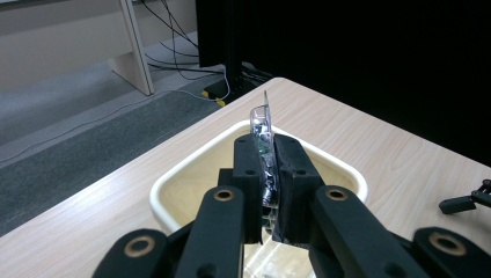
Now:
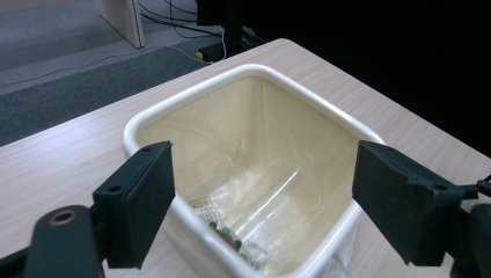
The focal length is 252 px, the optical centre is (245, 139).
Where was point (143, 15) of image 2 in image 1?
[150, 65]
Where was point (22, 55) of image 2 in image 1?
[47, 116]
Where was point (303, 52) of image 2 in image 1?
[298, 88]
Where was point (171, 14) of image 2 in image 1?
[176, 60]
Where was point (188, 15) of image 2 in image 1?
[191, 58]
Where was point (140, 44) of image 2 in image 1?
[150, 91]
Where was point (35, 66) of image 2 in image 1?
[58, 125]
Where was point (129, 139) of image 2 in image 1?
[154, 200]
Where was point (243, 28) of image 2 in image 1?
[243, 63]
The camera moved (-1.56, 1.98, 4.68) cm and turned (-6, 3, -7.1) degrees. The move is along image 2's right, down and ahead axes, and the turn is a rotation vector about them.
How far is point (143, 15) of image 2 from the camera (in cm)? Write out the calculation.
Same point in image 1: (150, 65)
Lens distortion: small
Corrected for the turn = (150, 65) rotated by (6, -3, 7.1) degrees = (143, 20)
Shift in y = 20 - 15 = 5 px, too small to triangulate
Estimated depth: about 194.5 cm
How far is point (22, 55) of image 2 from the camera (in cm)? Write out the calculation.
Same point in image 1: (47, 116)
Lens distortion: small
Corrected for the turn = (47, 116) rotated by (6, -3, 7.1) degrees = (27, 60)
Shift in x = 27 - 22 = 5 px, too small to triangulate
Estimated depth: about 146.0 cm
